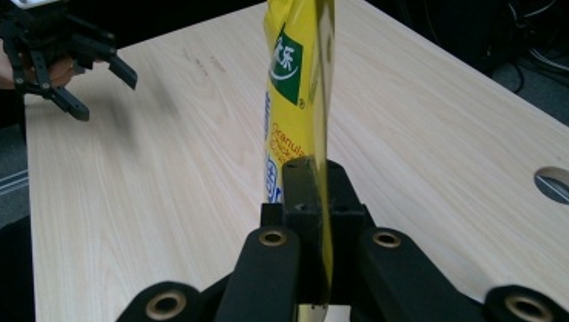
Which is closer: point column 74, row 241, point column 333, row 199?
Answer:
Point column 333, row 199 is closer to the camera.
Which is closer: point column 407, row 96, point column 367, row 14?
Answer:
Point column 407, row 96 is closer to the camera.
Which is closer: point column 28, row 270, point column 531, row 165?
Answer:
Point column 531, row 165 is closer to the camera.
Work out how far point column 5, row 60 is from the camera's viewpoint. (in inches)
Answer:
14.6 inches or so.
how far between point column 74, row 241 and point column 5, row 60
(in inches)
Answer:
~8.8 inches
